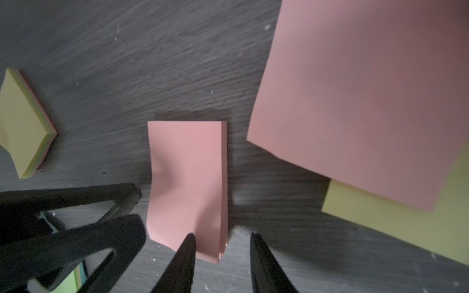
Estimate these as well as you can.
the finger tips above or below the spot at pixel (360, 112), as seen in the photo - below
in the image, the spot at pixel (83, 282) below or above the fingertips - below
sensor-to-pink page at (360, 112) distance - 7 cm
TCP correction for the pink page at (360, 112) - right 6 cm; up 7 cm
